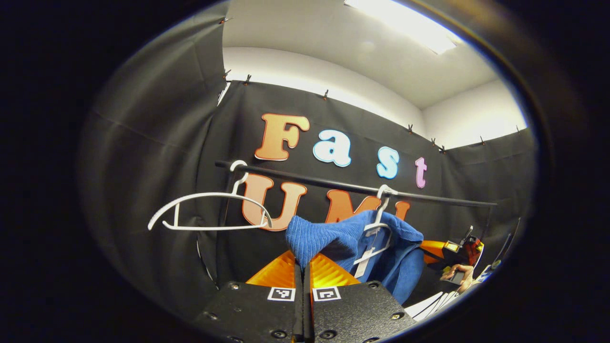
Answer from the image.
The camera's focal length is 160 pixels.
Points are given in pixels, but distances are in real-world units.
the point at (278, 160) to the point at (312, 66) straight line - 102.3 cm
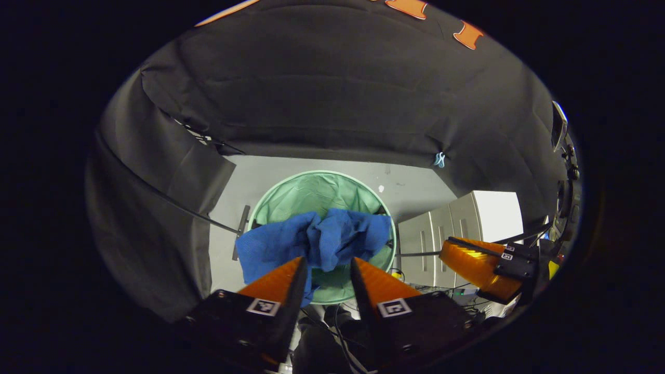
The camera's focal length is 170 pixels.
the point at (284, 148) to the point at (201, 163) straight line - 49.9 cm
